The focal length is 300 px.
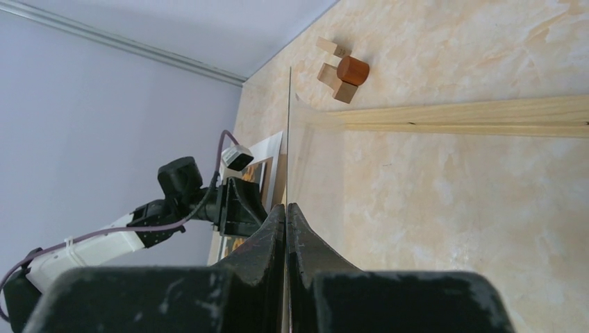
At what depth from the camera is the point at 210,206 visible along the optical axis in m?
0.513

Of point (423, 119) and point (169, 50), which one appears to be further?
point (169, 50)

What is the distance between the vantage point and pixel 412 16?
0.319 meters

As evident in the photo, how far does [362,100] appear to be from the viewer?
371 mm

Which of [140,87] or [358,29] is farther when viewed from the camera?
[140,87]

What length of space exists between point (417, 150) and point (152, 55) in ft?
2.954

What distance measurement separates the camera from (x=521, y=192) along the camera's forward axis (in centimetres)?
19.3

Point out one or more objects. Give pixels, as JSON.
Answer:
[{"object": "thin clear pane", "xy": [292, 125]}]

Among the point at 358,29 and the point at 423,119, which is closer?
the point at 423,119

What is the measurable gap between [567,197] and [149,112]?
990 millimetres

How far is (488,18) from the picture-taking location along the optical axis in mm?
239

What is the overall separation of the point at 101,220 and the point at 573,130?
1035mm

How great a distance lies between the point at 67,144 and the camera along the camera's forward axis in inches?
33.16

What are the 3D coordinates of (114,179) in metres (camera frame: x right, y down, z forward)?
(-0.541, 0.032, 0.892)

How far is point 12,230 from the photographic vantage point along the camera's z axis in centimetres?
79.6

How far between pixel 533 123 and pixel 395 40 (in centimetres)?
19.4

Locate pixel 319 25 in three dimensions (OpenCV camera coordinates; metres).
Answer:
(0.045, -0.257, 0.537)

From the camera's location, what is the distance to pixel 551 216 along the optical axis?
176mm
